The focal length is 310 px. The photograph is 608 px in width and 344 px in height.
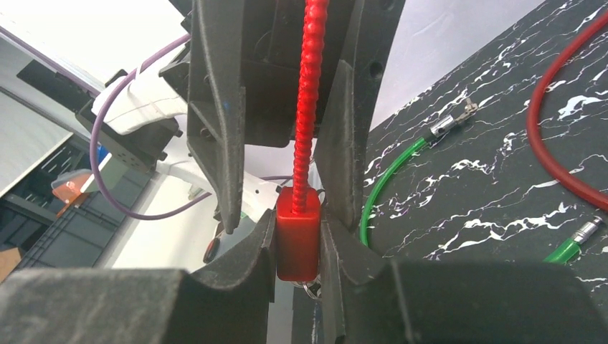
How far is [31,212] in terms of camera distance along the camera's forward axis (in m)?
2.325

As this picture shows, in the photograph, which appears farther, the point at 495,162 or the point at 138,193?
the point at 138,193

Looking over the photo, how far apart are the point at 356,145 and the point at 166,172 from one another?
16.38 inches

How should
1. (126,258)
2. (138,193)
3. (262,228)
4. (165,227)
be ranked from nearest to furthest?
(262,228) < (165,227) < (126,258) < (138,193)

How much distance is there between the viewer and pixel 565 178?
0.336 meters

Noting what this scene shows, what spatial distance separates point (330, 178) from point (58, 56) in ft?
2.740

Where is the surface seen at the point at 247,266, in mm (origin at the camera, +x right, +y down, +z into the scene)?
(-16, 25, 84)

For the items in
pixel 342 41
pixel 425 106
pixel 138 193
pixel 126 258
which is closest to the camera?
pixel 342 41

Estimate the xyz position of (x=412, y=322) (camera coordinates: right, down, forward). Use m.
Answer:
(0.011, 0.015, 0.032)

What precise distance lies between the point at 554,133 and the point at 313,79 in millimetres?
416

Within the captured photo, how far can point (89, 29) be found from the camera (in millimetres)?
677

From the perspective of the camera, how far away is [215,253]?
3.290 ft

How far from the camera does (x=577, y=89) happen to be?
39.5cm

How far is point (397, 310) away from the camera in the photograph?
34 mm

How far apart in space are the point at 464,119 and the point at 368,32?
437mm

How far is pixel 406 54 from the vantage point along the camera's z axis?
2.185 ft

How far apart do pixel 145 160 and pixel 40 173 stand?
2747 mm

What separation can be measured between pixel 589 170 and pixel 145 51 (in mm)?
815

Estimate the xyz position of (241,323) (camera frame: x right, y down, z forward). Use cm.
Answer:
(-1.3, 3.0, 6.3)

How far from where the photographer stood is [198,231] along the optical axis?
5.166ft

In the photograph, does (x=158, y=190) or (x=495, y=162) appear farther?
(x=158, y=190)

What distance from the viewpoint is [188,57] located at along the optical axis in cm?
27.6

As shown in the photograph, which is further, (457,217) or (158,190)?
(158,190)
